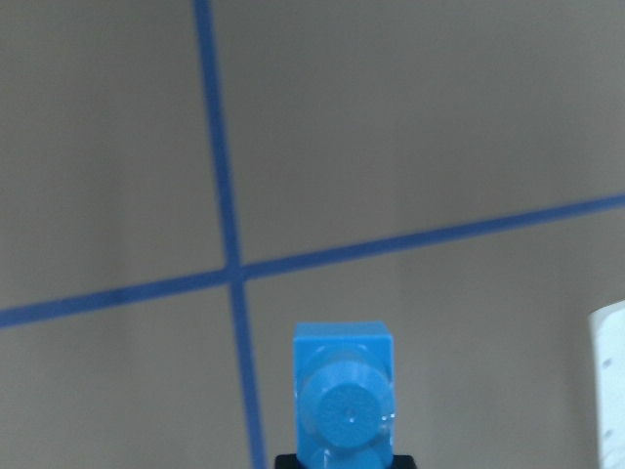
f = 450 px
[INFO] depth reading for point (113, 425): 28 cm
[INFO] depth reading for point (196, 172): 28 cm
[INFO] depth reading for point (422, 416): 34 cm
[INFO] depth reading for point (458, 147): 33 cm
